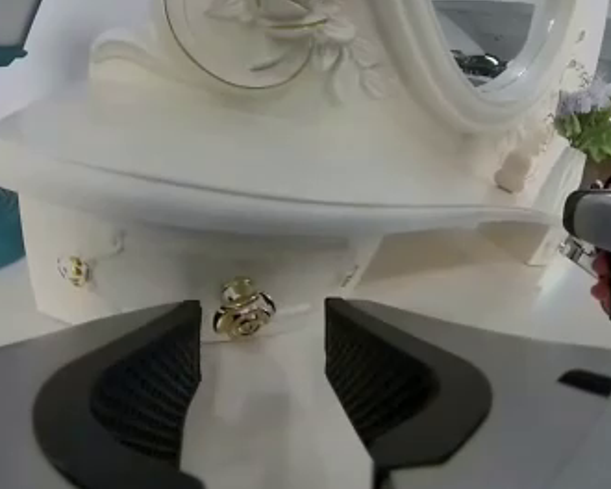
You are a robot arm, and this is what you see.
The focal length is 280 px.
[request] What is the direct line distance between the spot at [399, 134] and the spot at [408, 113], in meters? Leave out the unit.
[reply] 0.023
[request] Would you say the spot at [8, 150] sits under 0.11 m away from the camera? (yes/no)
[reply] yes
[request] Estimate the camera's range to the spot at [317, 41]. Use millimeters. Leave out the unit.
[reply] 168
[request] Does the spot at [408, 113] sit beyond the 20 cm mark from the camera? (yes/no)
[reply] yes
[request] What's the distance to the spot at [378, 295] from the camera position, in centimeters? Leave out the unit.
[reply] 22.1
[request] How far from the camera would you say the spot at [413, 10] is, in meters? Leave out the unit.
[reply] 0.173
